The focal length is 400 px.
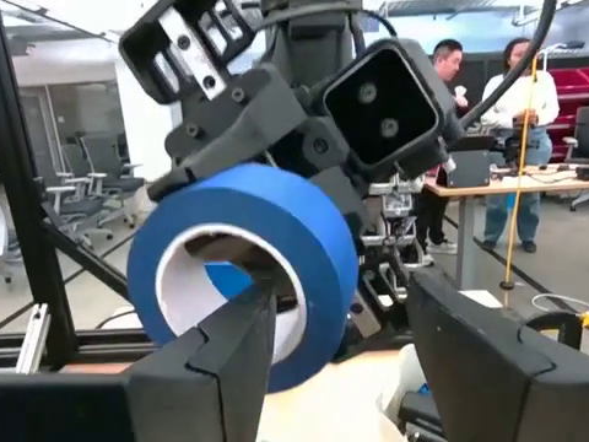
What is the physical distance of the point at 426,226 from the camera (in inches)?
88.96

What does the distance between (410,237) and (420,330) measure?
2.186m

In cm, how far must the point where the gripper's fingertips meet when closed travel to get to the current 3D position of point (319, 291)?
1.8

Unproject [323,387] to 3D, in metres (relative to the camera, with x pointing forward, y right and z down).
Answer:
(0.536, 0.039, 0.225)

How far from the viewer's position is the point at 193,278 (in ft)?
0.365

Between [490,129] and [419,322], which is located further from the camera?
[490,129]

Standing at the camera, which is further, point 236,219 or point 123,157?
point 123,157

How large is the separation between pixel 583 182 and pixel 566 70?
2500 mm

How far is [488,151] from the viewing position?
79.89 inches

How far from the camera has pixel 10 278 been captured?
323.6 centimetres

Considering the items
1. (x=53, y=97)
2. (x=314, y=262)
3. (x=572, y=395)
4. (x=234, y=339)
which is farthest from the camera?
(x=53, y=97)

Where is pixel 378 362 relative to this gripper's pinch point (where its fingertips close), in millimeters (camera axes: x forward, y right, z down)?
(472, 111, 189)

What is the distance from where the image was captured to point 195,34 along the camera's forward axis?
0.592 feet

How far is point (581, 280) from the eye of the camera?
100.20 inches

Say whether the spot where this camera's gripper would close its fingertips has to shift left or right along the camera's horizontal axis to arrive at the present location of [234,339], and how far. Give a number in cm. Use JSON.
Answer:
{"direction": "left", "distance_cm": 2.3}

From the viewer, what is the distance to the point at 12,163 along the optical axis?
54.9 centimetres

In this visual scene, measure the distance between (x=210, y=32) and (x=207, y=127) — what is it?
0.166ft

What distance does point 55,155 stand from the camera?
14.762 ft

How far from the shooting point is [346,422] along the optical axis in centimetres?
47.2

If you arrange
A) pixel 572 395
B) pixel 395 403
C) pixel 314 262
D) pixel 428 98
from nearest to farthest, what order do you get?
pixel 572 395 → pixel 314 262 → pixel 428 98 → pixel 395 403

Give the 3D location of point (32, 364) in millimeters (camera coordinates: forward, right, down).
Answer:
(568, -373, 204)

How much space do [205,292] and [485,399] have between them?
2.97 inches

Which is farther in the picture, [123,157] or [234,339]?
[123,157]

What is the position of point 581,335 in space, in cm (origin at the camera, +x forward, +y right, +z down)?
(59.1, 43.6, 17.5)

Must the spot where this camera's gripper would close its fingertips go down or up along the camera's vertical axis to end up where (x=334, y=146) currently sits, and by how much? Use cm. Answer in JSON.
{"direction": "up", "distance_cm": 5.3}

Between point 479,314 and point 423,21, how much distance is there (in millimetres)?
5011

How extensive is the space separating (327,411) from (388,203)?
69.44 inches
